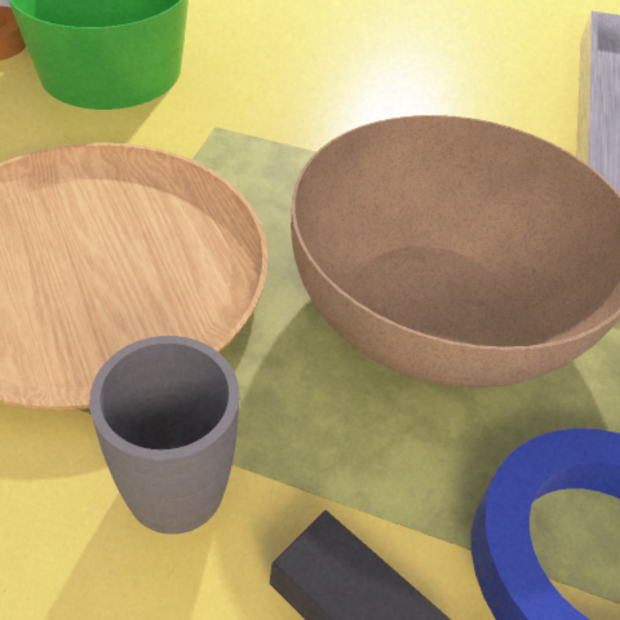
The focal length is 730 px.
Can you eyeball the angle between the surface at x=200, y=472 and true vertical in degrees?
2 deg
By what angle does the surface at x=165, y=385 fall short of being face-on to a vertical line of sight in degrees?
87 deg
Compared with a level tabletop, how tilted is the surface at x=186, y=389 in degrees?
87 deg
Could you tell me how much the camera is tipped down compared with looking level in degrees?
48 deg
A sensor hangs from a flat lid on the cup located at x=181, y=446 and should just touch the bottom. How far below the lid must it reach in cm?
7.2cm
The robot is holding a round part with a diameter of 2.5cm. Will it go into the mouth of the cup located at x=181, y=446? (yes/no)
yes
